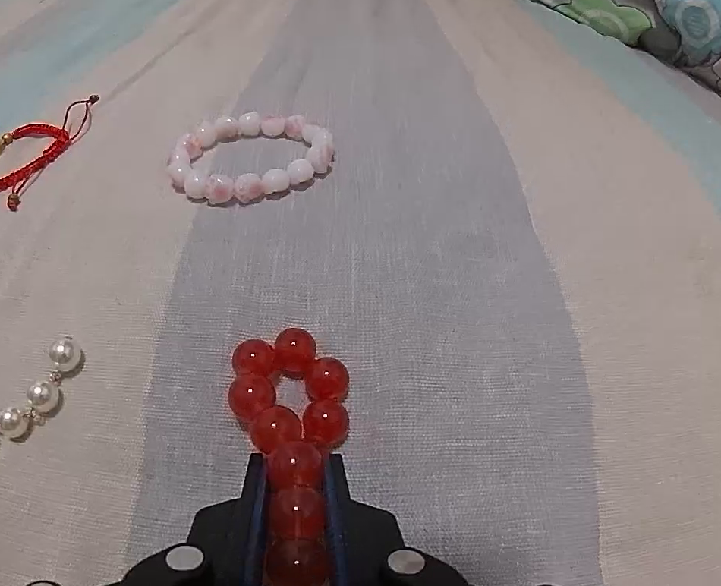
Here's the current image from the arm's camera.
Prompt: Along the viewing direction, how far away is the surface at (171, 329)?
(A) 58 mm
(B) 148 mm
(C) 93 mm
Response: B

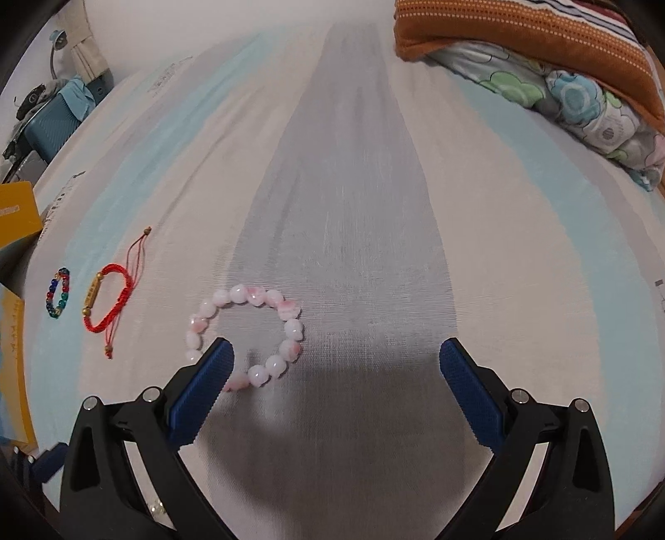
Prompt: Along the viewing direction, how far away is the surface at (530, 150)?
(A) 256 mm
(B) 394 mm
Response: A

